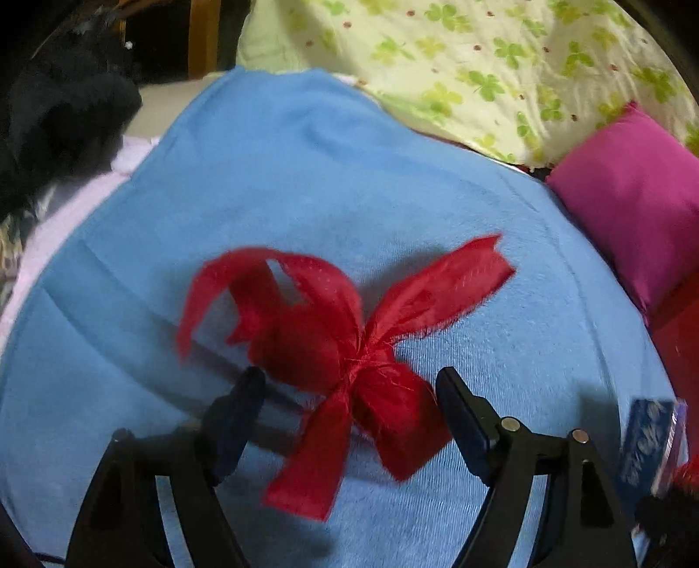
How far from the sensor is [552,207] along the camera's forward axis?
14.09 inches

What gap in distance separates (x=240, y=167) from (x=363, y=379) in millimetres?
259

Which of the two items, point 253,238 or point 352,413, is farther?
point 253,238

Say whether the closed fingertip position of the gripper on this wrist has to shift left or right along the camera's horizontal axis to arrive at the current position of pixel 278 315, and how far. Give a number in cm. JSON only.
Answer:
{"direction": "left", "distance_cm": 3.1}

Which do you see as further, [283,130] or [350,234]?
[283,130]

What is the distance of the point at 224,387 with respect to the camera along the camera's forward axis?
0.394 ft

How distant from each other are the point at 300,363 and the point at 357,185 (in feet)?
0.673

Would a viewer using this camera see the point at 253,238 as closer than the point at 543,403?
No

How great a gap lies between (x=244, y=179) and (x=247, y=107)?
0.165 meters

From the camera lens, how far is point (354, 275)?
178 millimetres

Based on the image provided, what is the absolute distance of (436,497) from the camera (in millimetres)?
102

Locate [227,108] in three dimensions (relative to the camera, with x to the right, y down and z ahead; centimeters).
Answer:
(-17.3, -27.5, 28.4)

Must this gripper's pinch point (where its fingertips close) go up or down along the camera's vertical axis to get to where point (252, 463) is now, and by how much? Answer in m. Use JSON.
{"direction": "down", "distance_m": 0.041}

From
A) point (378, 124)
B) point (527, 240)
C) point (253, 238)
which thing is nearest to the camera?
point (253, 238)

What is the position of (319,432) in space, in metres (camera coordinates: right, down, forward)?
(-0.011, 0.053, 0.097)

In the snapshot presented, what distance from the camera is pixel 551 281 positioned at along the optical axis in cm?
20.7

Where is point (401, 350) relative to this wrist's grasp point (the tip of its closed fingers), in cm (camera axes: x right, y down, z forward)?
(3.0, -0.6, 1.7)

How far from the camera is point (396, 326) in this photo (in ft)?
0.376

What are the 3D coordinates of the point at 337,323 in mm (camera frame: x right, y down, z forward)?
(-4, 10, 112)

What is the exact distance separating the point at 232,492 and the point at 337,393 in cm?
7.1

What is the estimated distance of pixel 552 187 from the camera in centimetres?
42.4

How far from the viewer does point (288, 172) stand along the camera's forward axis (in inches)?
9.99

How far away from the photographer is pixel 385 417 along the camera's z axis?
9.8 centimetres

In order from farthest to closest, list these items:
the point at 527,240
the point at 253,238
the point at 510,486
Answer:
the point at 527,240 → the point at 253,238 → the point at 510,486

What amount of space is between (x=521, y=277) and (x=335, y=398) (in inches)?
7.71

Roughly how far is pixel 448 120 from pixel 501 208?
0.371 m

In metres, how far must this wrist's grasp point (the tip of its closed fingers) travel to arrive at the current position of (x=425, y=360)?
0.048
